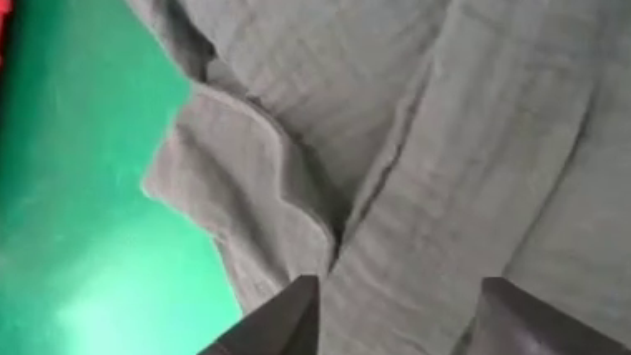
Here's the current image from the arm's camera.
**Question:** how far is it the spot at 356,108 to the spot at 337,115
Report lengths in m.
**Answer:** Roughly 0.007 metres in a straight line.

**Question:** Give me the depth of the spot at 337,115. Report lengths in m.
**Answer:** Roughly 0.181 metres.

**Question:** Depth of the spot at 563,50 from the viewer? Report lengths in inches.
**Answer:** Roughly 5.6 inches.

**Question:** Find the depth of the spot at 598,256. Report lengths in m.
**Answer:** Estimated at 0.145 metres.

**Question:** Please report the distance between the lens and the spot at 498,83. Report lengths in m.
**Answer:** Roughly 0.147 metres.

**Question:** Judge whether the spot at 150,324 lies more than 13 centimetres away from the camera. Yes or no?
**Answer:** Yes

